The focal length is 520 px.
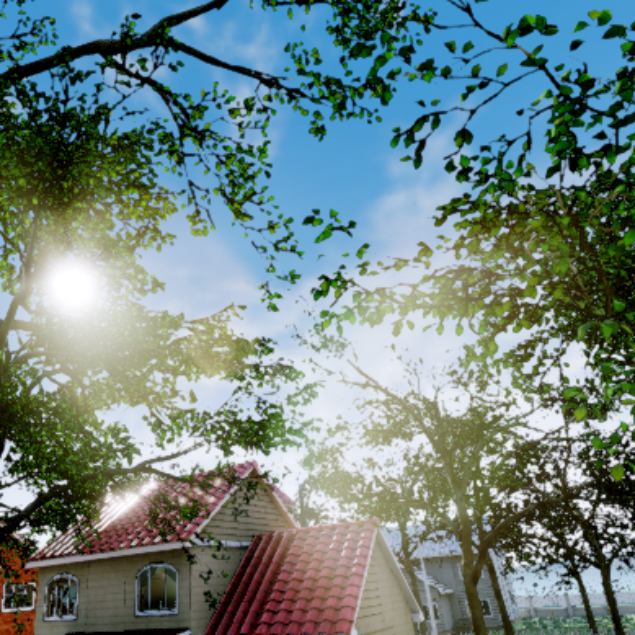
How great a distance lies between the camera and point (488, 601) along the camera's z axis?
44.5 metres

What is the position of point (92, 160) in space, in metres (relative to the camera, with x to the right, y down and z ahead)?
(-3.58, -2.45, 8.11)

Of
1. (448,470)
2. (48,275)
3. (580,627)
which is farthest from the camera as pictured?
(580,627)

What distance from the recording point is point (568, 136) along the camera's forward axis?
370 centimetres

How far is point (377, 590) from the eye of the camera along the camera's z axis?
17638 millimetres

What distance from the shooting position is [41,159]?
7491 millimetres

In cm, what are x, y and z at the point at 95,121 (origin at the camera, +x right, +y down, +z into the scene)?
(-363, -314, 838)

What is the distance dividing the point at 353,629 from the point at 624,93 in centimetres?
1508

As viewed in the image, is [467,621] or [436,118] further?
[467,621]

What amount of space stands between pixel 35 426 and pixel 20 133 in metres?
6.71

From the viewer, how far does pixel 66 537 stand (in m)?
20.6

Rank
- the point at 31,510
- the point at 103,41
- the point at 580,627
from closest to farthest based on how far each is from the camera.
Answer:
the point at 31,510, the point at 103,41, the point at 580,627

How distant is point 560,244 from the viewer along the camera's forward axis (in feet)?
15.9

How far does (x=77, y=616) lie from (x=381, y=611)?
36.9 feet

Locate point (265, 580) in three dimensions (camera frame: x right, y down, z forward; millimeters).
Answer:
(-1872, 9260, 17545)

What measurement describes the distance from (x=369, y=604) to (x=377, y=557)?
2.01 meters

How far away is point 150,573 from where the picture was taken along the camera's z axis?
17.5 metres

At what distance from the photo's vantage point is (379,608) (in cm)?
1729

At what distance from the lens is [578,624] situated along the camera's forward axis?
43.7 m

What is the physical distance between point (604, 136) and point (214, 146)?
1354cm

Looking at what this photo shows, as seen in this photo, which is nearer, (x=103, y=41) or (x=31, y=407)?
(x=31, y=407)

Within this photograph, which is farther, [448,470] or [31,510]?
[448,470]

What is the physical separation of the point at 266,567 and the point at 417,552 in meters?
34.4
